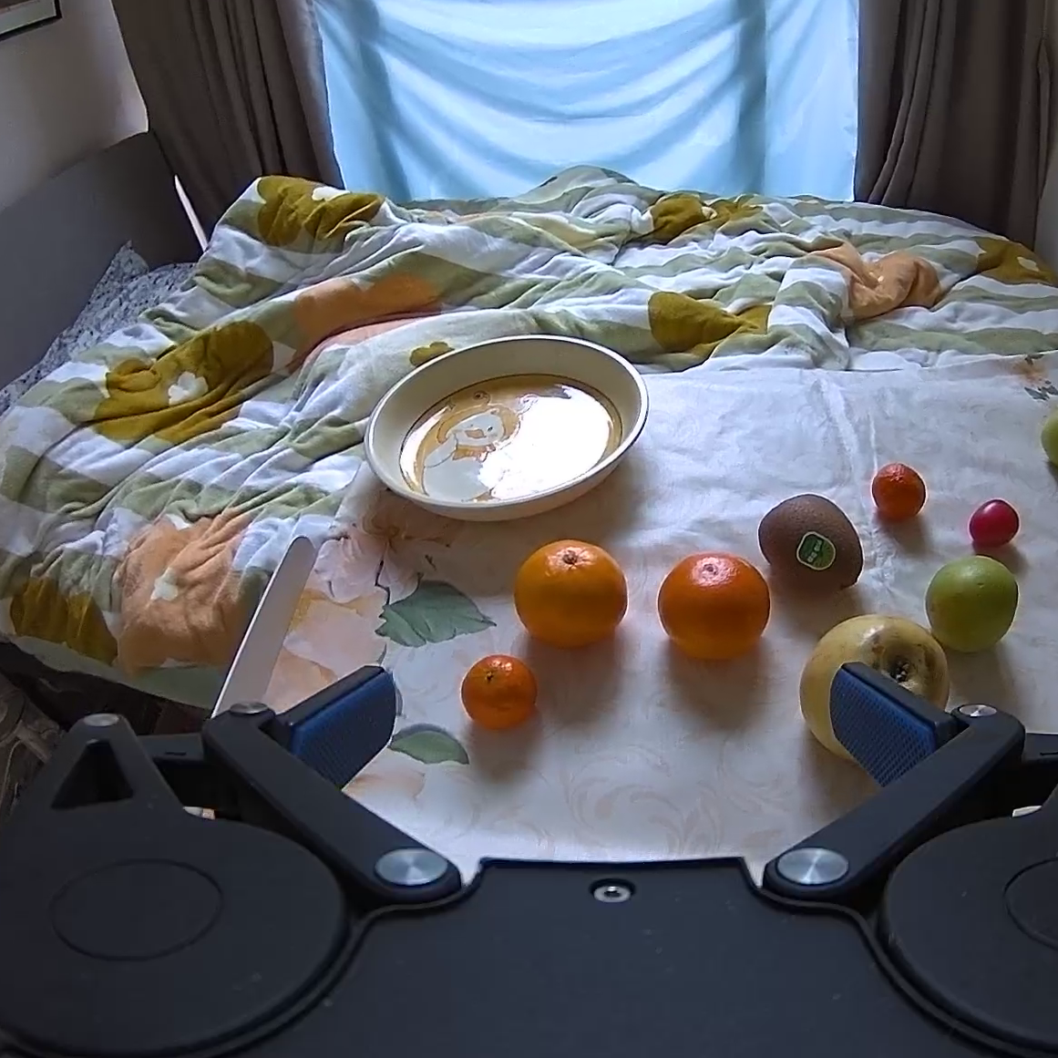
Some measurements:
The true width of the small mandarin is 3.7 centimetres.
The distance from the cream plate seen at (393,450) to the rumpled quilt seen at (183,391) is 67.8 centimetres.
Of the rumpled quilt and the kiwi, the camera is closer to the kiwi.
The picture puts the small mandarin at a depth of 31.2 centimetres.
